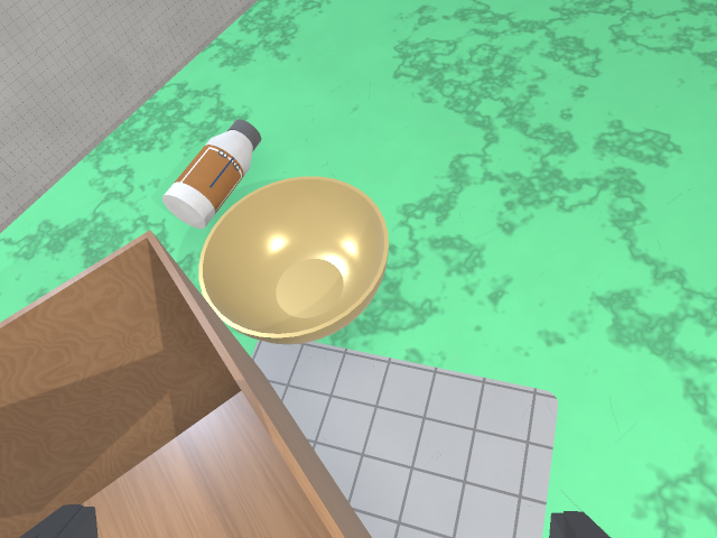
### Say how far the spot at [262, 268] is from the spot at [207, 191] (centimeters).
8.8cm.

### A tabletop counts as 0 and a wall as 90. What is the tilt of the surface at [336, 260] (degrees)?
11°.

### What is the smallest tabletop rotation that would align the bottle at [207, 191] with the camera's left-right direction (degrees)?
63°.

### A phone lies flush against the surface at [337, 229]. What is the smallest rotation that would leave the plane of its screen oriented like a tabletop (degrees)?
50°.

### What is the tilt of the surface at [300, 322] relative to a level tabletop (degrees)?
11°.

